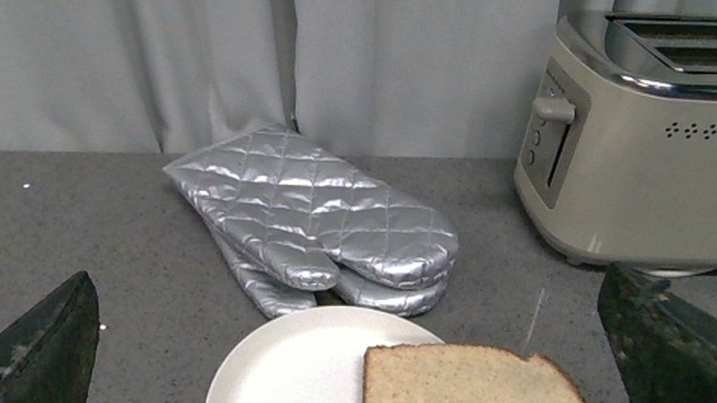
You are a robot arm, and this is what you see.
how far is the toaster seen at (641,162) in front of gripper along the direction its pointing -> 32.1cm from the fingertips.
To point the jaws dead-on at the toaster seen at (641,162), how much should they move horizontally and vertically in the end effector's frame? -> Go 26.3cm to the right and 15.3cm down.
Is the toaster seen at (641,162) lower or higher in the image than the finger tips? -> The toaster seen at (641,162) is higher in the image.
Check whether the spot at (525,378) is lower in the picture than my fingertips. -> Yes.
